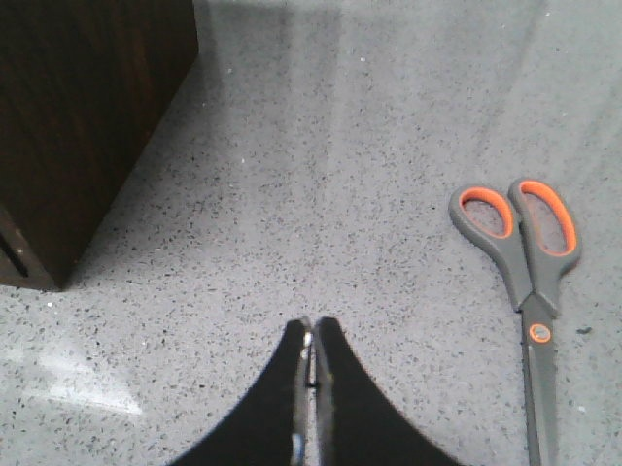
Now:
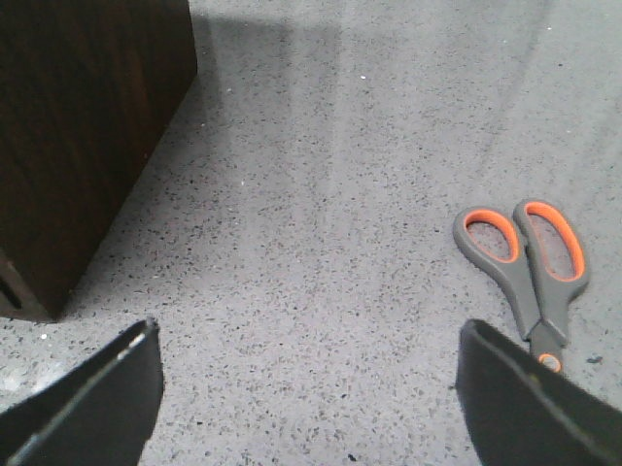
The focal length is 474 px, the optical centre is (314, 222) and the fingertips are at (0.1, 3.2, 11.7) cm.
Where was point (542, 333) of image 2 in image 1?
[533, 305]
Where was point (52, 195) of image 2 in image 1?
[59, 167]
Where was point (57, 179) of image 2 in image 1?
[63, 151]
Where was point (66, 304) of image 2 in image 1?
[72, 274]
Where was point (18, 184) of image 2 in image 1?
[27, 154]
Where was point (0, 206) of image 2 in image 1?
[9, 174]
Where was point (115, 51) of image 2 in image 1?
[119, 28]
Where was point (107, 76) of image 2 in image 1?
[111, 52]
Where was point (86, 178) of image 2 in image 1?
[90, 151]
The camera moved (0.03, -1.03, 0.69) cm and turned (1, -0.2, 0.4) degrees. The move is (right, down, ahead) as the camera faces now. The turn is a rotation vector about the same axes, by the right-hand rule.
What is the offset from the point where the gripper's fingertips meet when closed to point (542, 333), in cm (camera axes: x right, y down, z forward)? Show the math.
Match in image 1: (533, 305)
Lens distortion: small
Corrected for the turn = (533, 305) rotated by (-1, 0.2, -0.4) degrees = (536, 312)
Disparity in y = 312 - 333 = -21 px
Pixels from centre = 312 - 222 = 90 px
Depth = (focal length × move down - pixels from centre × move ahead) / disparity = (474 × (-1.03) - 90 × 0.69) / (-21) = (-488.22 - 62.1) / (-21) = -550.32 / (-21) = 26.2 cm
Right of the camera ≈ 12.4 cm
Down from the camera ≈ 6.1 cm
Offset = (right, down, depth) - fingertips = (12.4, 6.1, 26.2) - (0.1, 3.2, 11.7) = (12.3, 2.9, 14.5) cm
Would the fingertips close on that exact spot? no
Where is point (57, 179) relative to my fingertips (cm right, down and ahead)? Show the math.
Match in image 1: (63, 151)
Lens distortion: small
Corrected for the turn = (63, 151) rotated by (-1, 0.2, -0.4) degrees = (65, 161)
Disparity in y = 161 - 179 = -18 px
Pixels from centre = 161 - 222 = -61 px
Depth = (focal length × move down - pixels from centre × move ahead) / disparity = (474 × (-1.03) - (-61) × 0.69) / (-18) = (-488.22 - (-42.09)) / (-18) = -446.13 / (-18) = 24.8 cm
Right of the camera ≈ -13.3 cm
Down from the camera ≈ -2.3 cm
Offset = (right, down, depth) - fingertips = (-13.3, -2.3, 24.8) - (0.1, 3.2, 11.7) = (-13.4, -5.5, 13.1) cm
Would the fingertips close on that exact spot? no
